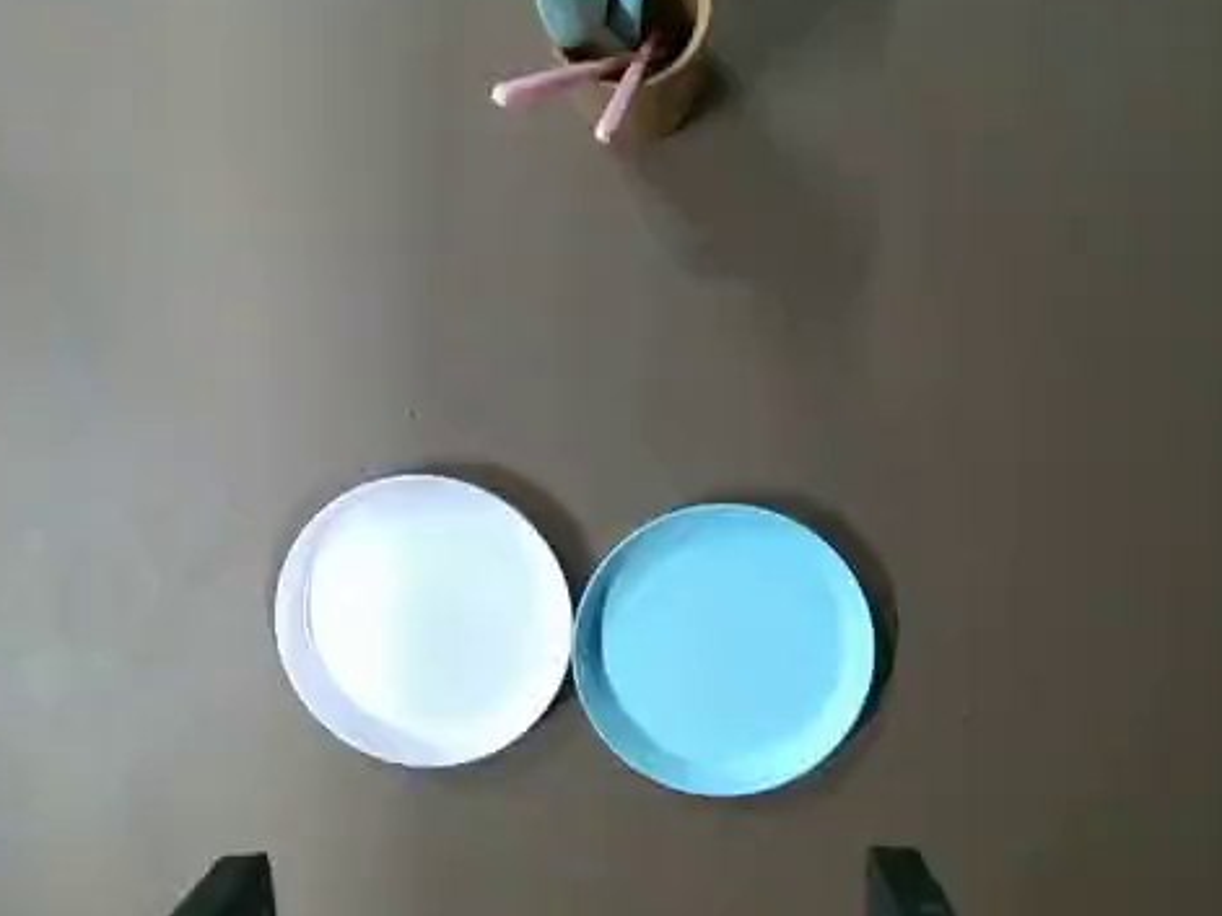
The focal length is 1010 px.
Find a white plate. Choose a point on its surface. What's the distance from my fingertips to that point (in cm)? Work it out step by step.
Where the fingertips would meet: pixel (578, 859), depth ≈ 15.6 cm
White plate: pixel (426, 621), depth ≈ 62.9 cm
Forward = object depth - fingertip depth = 62.9 - 15.6 = 47.3 cm
Right of the fingertips ≈ -12.1 cm
Down from the fingertips ≈ 1.7 cm
Straight-line distance = √(forward² + right² + down²) = √(47.3² + (-12.1)² + 1.7²) = 48.9 cm
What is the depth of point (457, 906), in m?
0.663
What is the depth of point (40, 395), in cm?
62.3
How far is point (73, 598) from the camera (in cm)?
64.2
